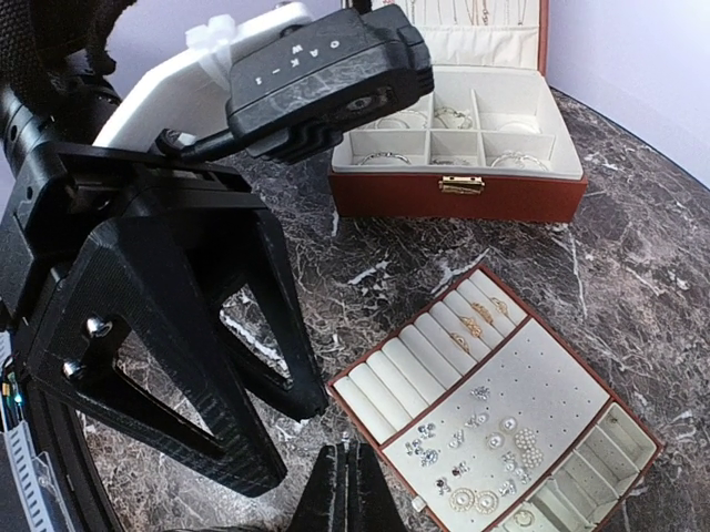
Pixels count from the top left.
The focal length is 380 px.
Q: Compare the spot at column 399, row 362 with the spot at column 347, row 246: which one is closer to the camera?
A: spot at column 399, row 362
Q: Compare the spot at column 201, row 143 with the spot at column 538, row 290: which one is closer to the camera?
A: spot at column 201, row 143
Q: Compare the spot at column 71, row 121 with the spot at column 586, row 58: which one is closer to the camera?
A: spot at column 71, row 121
